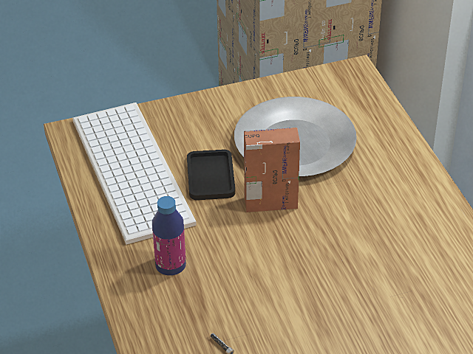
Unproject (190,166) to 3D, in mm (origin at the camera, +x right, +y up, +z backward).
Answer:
(-86, 20, -2206)

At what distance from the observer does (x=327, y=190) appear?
2171 millimetres

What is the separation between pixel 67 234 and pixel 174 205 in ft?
4.880

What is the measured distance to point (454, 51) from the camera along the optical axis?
309.5cm

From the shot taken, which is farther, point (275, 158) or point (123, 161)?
point (123, 161)

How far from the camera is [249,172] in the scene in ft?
6.775

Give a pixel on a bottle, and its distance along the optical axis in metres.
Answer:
[168,237], 1.959 metres

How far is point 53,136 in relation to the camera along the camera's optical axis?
2.290 m

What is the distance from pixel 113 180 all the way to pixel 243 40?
1340mm

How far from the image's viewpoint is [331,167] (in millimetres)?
2185

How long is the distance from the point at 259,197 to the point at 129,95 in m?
1.787

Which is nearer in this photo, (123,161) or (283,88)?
(123,161)

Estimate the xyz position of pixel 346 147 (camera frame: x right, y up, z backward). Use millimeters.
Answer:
(207, 56, -2234)

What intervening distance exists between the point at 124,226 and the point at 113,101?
1.759 metres

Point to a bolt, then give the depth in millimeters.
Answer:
(222, 344), 1898 millimeters

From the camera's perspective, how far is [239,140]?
7.374ft

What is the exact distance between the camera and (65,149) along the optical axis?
7.425ft

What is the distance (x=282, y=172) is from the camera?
2.073 m

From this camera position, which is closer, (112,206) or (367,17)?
(112,206)
